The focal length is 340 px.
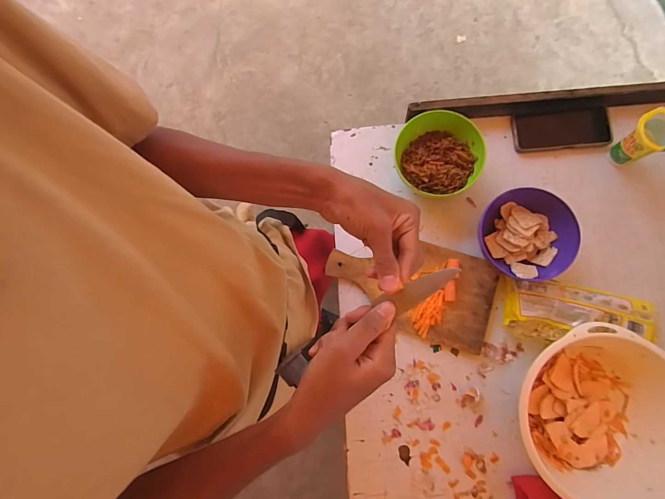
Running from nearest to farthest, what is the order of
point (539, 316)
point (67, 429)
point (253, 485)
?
point (67, 429) < point (539, 316) < point (253, 485)

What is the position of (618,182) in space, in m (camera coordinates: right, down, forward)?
(0.527, -0.124, 0.627)

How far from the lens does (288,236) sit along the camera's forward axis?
51.4 centimetres

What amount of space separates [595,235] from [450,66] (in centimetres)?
119.9

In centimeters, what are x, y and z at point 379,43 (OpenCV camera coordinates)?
(21.7, -95.7, 157.5)

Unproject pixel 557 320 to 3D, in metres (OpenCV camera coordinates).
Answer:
(0.366, 0.116, 0.554)

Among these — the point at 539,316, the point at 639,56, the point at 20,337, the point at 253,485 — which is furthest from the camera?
the point at 639,56

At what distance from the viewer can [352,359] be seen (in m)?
0.277

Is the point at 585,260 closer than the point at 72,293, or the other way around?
the point at 72,293

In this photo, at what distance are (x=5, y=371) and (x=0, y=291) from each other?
0.118 ft

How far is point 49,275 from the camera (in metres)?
0.174

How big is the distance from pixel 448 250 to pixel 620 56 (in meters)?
1.589

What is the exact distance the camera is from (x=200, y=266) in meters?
0.296

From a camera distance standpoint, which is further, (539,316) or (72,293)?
(539,316)

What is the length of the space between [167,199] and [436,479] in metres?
0.601

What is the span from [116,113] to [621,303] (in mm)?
727

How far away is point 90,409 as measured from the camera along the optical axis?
19.7cm

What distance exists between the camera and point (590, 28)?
60.00 inches

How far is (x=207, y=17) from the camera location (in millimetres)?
1652

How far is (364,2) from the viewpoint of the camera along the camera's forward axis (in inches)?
64.95

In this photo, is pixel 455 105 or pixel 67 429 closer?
pixel 67 429

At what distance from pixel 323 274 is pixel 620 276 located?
1.709 ft

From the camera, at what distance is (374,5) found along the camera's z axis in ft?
5.309
